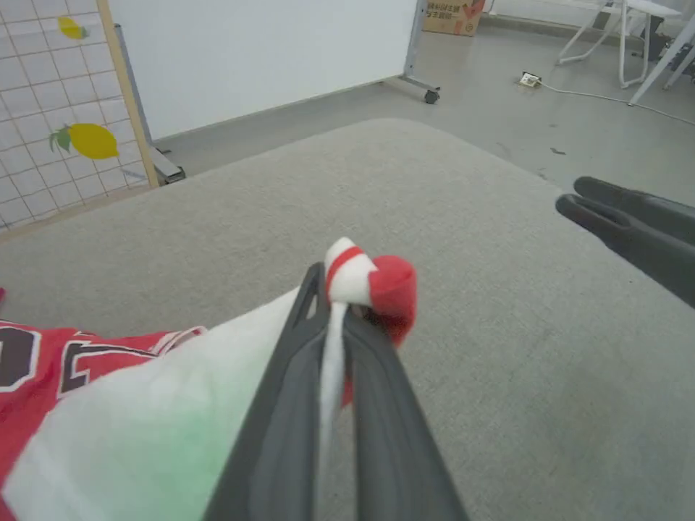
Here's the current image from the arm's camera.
Question: From the camera's point of view, is the spot at (485, 380) or the spot at (609, 126) farther away? Format: JSON
Answer: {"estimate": "spot at (609, 126)"}

Question: If I'm looking through this camera, how far away is the spot at (481, 250), in centimeters? Round it. Format: JSON
Answer: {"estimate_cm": 33}

Question: Need the farther of the spot at (148, 276) and the spot at (541, 31) from the camera. Format: JSON
Answer: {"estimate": "spot at (541, 31)"}

Question: What's the distance to the spot at (564, 69) from the camera position, in centimeters? Round it. Format: JSON
Answer: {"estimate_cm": 219}

Question: Estimate depth: the spot at (235, 168). [centimeters] Round it. Format: JSON
Answer: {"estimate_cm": 39}

